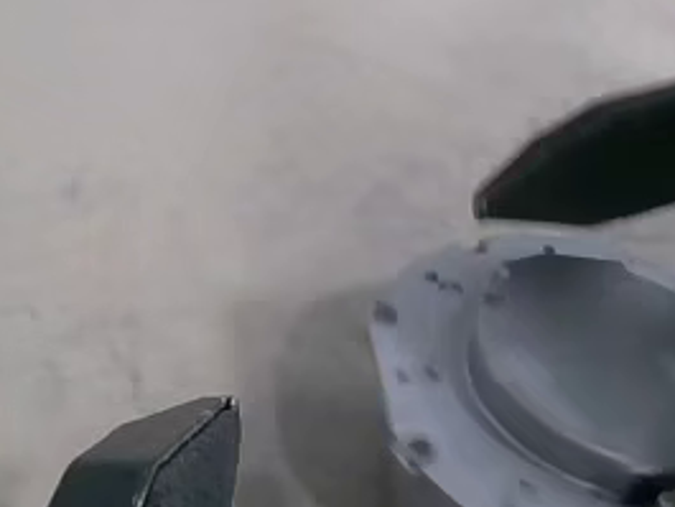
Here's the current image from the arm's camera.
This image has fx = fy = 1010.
What distance separates pixel (x=378, y=322) from the flat round silver-grey metal lid near (x=602, y=370)? (in millimetres) Just the number. Answer: 38
What distance separates the flat round silver-grey metal lid near (x=602, y=370) from the camera? (in millimetres) Just the number. Answer: 160
Between pixel (x=403, y=312) and pixel (x=159, y=332), what's the distance? (in millimetres) Just the number. Answer: 52
Farther one, pixel (x=98, y=342) or pixel (x=299, y=273)? Answer: pixel (x=299, y=273)
Can you see whether pixel (x=378, y=322) or pixel (x=632, y=177) is farther from the camera? Answer: pixel (x=632, y=177)
Is the separation between pixel (x=592, y=250) and the camera under 300 mm? Reply YES or NO. Answer: YES.
If I drew a straight line from pixel (x=98, y=342) to pixel (x=592, y=250), how long would it be? (in millimetres) Just the number. Answer: 97
